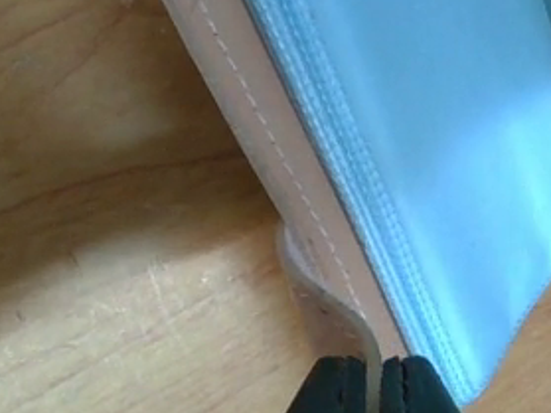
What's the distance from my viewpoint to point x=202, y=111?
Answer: Around 13.0cm
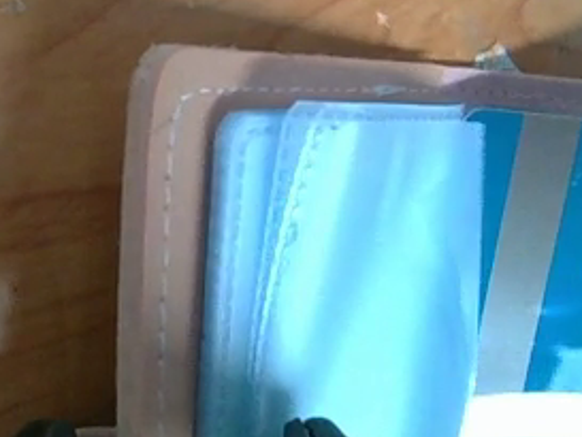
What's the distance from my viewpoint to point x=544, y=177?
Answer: Around 12.3cm
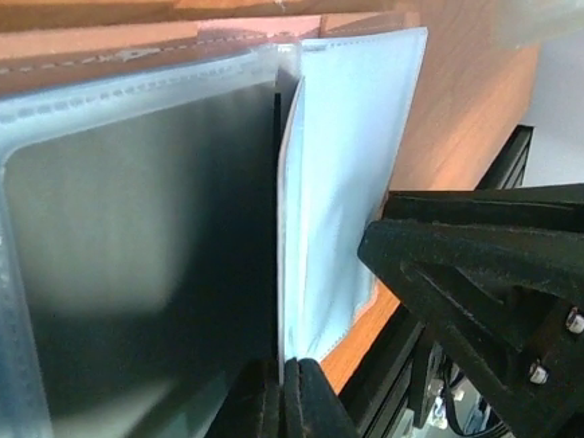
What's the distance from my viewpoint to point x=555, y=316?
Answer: Around 15.2cm
